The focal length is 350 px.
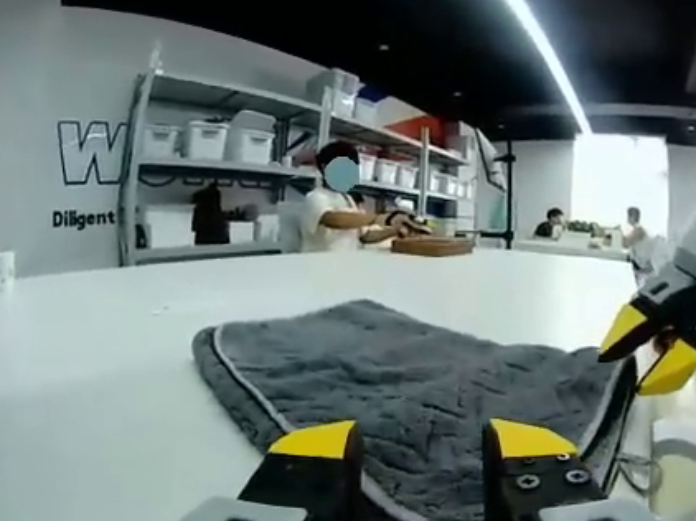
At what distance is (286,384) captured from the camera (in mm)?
235

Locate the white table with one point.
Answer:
[65,370]

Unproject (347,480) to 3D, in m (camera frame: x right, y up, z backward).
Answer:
(-0.003, -0.054, -0.074)

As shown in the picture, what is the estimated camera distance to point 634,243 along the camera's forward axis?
3.032m

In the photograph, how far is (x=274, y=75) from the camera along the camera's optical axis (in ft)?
9.788

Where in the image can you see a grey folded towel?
(413, 380)

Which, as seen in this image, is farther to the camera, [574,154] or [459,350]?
[574,154]

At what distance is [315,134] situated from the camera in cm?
321.4

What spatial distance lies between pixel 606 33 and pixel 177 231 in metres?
4.107

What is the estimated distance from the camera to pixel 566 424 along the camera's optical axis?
6.29 inches

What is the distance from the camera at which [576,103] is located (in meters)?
3.299

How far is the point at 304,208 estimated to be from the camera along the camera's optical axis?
75.66 inches

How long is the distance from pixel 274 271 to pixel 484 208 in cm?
458.0

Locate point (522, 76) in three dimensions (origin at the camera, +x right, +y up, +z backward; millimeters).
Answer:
(2016, 2304, -3465)

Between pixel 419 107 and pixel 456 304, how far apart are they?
15.308ft

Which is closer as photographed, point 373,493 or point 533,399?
point 373,493

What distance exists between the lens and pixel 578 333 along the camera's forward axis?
381 mm

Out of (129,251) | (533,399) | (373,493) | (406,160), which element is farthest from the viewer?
(406,160)

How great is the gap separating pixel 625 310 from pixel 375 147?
156.23 inches
